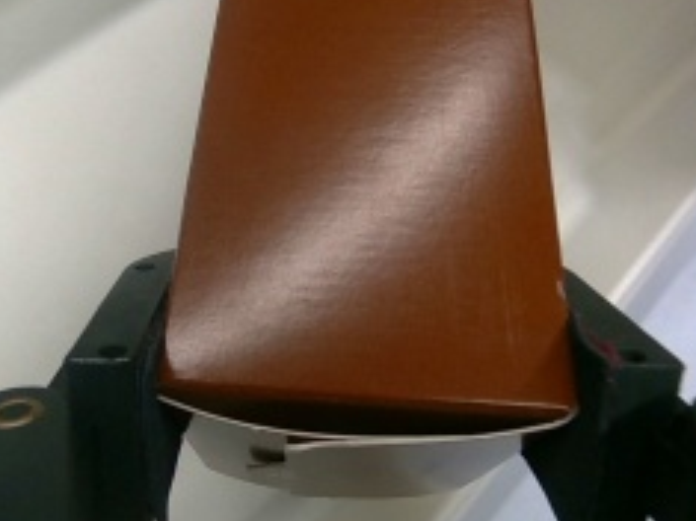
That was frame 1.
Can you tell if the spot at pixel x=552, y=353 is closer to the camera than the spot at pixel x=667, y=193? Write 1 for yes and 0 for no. 1
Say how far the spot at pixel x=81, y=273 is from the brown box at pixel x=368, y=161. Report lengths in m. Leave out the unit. 0.110
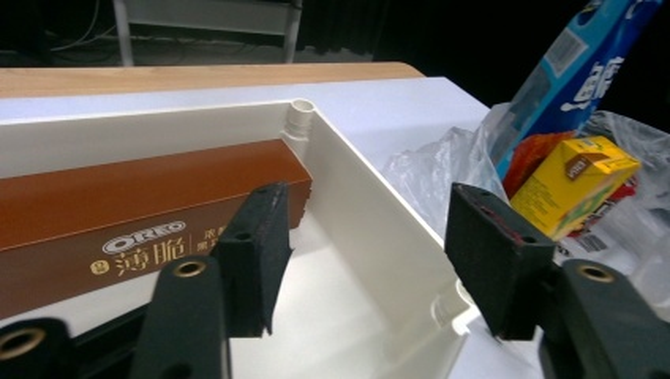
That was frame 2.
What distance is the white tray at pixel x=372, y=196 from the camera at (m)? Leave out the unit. 0.221
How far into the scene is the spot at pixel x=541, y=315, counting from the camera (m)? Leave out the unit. 0.072
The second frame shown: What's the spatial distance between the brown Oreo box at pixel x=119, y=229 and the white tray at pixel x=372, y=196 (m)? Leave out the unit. 0.143
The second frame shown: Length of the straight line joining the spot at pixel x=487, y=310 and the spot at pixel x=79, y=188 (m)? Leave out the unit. 0.202
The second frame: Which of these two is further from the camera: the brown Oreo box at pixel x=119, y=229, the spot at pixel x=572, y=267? brown Oreo box at pixel x=119, y=229
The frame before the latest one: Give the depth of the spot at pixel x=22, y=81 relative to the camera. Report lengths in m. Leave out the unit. 0.191
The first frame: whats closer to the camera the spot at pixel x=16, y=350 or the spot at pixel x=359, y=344 spot at pixel x=359, y=344
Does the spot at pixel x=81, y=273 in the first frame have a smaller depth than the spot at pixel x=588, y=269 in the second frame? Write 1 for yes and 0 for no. 0
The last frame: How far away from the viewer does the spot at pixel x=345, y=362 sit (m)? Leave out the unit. 0.205
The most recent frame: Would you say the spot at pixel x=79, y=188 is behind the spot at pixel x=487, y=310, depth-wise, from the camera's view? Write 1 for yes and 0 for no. 1
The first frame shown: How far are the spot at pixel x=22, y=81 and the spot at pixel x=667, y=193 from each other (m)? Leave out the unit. 0.191
